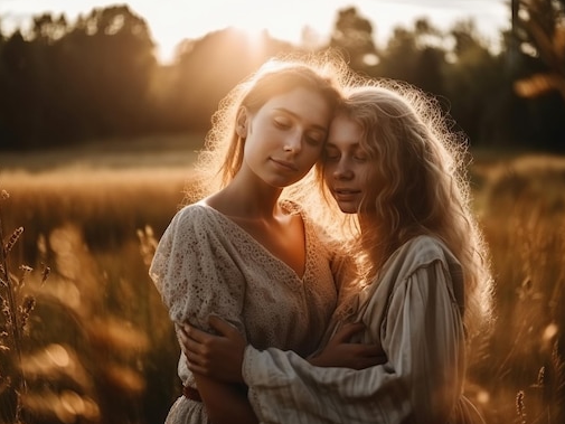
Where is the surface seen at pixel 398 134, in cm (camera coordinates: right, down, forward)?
(36, -24, 252)

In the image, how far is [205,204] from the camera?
2497 millimetres

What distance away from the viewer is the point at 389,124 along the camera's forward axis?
2503mm

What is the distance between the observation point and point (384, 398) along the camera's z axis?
2.17m

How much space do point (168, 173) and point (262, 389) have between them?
897 cm

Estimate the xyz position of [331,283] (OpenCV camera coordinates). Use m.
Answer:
(0.16, 0.24, 2.72)

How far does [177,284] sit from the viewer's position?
2323mm

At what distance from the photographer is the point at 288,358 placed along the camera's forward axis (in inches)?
88.2

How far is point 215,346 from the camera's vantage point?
222cm

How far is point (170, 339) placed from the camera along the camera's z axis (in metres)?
3.60

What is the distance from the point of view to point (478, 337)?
363cm

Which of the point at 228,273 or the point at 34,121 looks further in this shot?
the point at 34,121

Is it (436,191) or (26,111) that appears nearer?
(436,191)

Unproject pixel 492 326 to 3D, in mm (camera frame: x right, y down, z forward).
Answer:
(920, 499, 3546)

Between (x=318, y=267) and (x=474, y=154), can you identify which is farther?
(x=474, y=154)

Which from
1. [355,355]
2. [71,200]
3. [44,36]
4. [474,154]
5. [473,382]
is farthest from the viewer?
[474,154]

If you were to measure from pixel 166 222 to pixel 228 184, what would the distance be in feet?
14.1

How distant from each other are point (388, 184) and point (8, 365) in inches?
69.9

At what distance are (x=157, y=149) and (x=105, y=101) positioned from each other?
185 cm

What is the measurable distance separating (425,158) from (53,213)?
486 centimetres

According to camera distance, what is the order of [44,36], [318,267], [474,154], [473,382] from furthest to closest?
[474,154] > [44,36] > [473,382] > [318,267]

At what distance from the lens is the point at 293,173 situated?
2513 millimetres

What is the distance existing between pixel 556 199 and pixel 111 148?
8.43 metres
